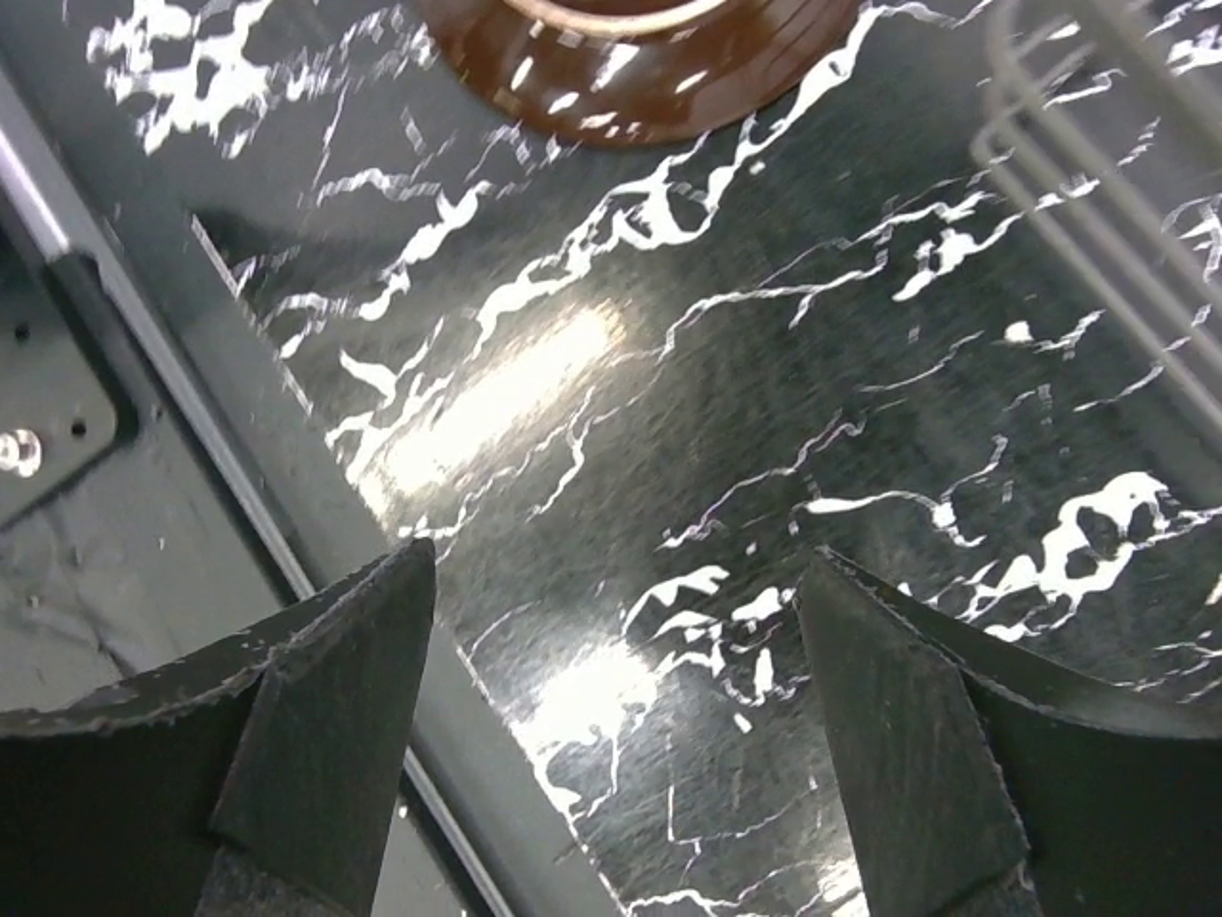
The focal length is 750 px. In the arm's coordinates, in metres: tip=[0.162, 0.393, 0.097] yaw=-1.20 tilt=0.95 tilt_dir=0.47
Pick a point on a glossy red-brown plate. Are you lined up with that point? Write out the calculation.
Glossy red-brown plate: at (596, 71)
Going straight down, the gripper lands at: (651, 549)
Offset right in the image ≈ -0.014 m
Offset up in the image ≈ 0.151 m
Image right, in the arm's axes = (cos(yaw), sin(yaw)) = (cos(-1.20), sin(-1.20)) = (0.362, -0.932)
Image up, in the arm's axes = (-sin(yaw), cos(yaw)) = (0.932, 0.362)
Move = offset right × image right + offset up × image up = -0.014 × (0.362, -0.932) + 0.151 × (0.932, 0.362) = (0.136, 0.068) m
Goal = tip + move = (0.162, 0.393) + (0.136, 0.068) = (0.298, 0.461) m
Length of the move = √(0.136² + 0.068²) = 0.152 m
Lined up (within 0.02 m)? 0.152 ≥ 0.02, so no
